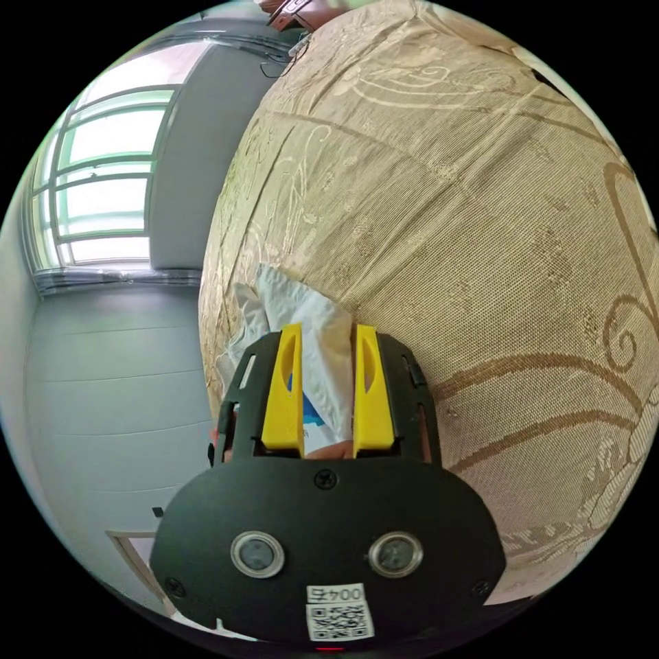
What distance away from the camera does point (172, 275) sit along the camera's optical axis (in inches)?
68.22

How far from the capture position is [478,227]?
3.29 inches

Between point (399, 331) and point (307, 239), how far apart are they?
5.84 inches

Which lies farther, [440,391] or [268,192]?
[268,192]

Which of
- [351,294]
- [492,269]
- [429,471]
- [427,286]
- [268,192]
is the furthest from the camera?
[268,192]

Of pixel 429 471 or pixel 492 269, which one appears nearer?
pixel 429 471

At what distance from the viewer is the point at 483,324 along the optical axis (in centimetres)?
9.0

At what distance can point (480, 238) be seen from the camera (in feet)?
0.277

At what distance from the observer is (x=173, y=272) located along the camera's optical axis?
1.725m

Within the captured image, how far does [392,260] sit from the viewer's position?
132mm

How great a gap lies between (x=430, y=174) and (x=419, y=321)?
0.110m

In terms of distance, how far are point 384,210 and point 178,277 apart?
255.2 centimetres

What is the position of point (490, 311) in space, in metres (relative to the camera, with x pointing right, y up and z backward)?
(0.092, 0.013, -0.087)

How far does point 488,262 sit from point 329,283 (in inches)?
5.31

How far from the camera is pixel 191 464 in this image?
1.303m

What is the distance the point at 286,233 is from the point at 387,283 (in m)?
0.176

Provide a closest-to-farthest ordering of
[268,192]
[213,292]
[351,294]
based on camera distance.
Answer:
1. [351,294]
2. [268,192]
3. [213,292]

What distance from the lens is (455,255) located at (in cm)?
9.9

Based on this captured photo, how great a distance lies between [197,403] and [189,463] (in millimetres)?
632

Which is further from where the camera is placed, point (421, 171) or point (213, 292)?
point (213, 292)

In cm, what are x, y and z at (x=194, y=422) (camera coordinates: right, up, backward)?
(-135.6, -87.3, -150.9)

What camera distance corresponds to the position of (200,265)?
6.158 feet

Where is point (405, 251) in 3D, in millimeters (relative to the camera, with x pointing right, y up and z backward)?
(53, 59, -123)
